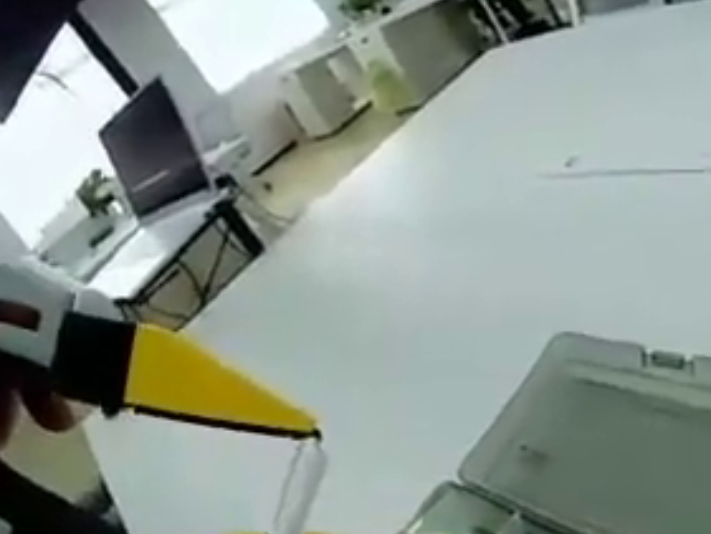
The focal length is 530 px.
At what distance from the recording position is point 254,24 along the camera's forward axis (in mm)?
4698

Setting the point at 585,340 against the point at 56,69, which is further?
the point at 56,69

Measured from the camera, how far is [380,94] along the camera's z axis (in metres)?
4.258

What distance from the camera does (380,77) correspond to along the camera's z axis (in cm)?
411.6

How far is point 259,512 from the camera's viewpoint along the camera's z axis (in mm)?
392

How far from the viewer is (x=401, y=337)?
496 millimetres

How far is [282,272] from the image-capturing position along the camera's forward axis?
79.2cm

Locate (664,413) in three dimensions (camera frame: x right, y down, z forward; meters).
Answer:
(0.183, 0.080, 0.266)

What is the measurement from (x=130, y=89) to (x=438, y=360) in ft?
2.701

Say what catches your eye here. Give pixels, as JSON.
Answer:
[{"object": "clear plastic box", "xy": [603, 527]}, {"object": "divider", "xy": [292, 489]}]

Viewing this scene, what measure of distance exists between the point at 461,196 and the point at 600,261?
26.7 centimetres

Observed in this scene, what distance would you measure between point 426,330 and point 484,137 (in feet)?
1.363

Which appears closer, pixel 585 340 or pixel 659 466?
pixel 659 466

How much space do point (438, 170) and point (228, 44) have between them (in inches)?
175.68

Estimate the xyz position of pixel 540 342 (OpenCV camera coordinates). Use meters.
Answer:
(0.143, 0.056, 0.391)

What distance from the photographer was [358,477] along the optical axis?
0.375 m

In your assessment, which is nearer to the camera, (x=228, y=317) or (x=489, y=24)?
(x=228, y=317)

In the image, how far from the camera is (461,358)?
42.6cm
